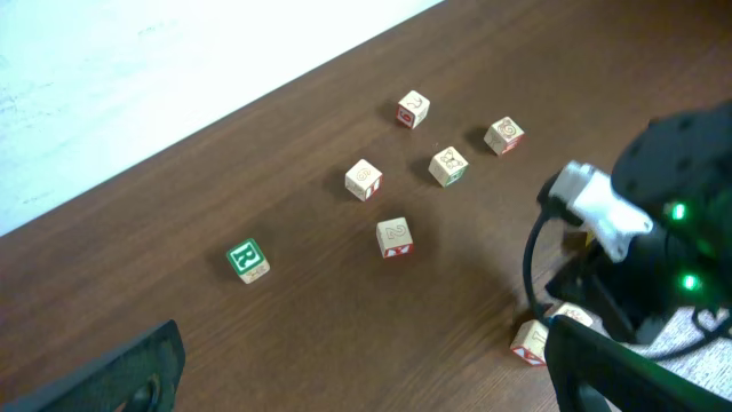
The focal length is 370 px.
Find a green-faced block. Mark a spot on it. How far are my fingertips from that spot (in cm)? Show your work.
Where the fingertips would meet: at (363, 337), depth ≈ 9.5 cm
Green-faced block: at (247, 261), depth ≈ 37.0 cm
Ahead = object depth − fingertip depth = 37.0 − 9.5 = 27.5 cm
Right of the fingertips ≈ -11.8 cm
Down from the fingertips ≈ 2.1 cm
Straight-line distance = √(ahead² + right² + down²) = √(27.5² + (-11.8)² + 2.1²) = 30.0 cm
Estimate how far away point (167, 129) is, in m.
0.444
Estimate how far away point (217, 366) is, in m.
0.353
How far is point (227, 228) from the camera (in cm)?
41.8
